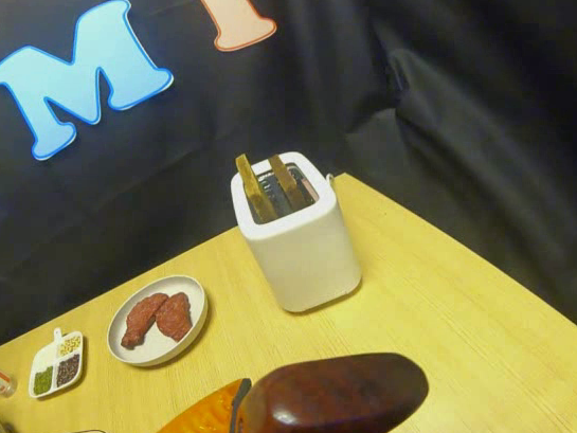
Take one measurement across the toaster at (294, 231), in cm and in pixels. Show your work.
True size ~ 10.8 cm
Opposite edges: (250, 248), (341, 214)
Size in the image = sqrt((341 - 250)**2 + (248 - 214)**2) = 97 px
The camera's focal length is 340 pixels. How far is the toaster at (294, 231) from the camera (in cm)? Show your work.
Depth = focal length * true size / size in the image = 340 * 10.8 / 97 = 37.9 cm
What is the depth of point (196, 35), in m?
0.591
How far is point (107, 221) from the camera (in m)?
0.710
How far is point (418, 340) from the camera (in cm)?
35.0
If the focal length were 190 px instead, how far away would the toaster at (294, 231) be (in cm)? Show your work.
Depth = focal length * true size / size in the image = 190 * 10.8 / 97 = 21.2 cm
